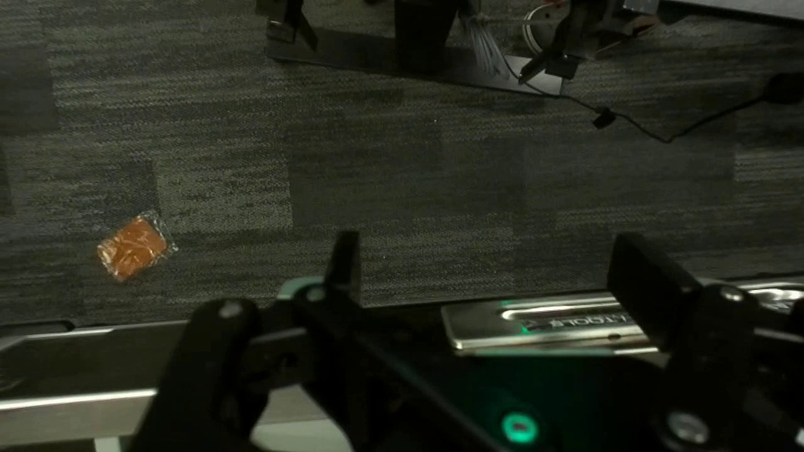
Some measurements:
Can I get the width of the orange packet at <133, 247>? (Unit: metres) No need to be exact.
0.12 metres or so.

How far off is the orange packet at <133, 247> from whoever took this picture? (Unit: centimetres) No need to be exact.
It's about 118 centimetres away.

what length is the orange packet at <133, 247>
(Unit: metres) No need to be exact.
Maybe 0.19 metres.

